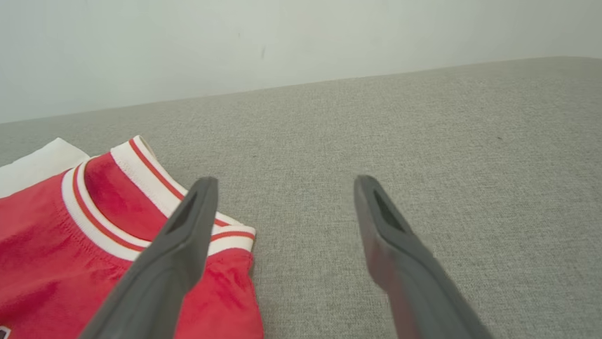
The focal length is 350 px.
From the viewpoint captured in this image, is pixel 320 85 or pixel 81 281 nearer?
pixel 81 281

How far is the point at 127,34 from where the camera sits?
0.52 meters

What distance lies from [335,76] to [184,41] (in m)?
0.24

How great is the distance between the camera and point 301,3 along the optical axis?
47.8cm

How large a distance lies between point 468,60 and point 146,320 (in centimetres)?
56.0

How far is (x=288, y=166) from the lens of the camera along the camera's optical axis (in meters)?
0.26

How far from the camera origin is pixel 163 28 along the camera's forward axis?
51.1 centimetres

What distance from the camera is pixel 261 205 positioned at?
0.746 ft

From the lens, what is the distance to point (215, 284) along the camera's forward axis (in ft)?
0.58

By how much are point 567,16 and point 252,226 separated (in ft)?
1.75

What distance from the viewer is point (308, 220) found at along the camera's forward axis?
21.2 cm

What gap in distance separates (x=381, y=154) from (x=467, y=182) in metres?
0.06

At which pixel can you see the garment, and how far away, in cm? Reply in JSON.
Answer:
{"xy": [24, 277], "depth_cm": 18.7}

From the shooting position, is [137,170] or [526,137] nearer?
[137,170]

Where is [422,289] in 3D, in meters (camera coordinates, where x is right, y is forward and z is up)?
(0.025, 0.072, -0.024)

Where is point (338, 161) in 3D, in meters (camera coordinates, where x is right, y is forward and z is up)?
(0.028, 0.252, 0.006)

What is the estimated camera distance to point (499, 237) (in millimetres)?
187

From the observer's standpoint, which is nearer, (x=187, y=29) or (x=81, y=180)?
(x=81, y=180)
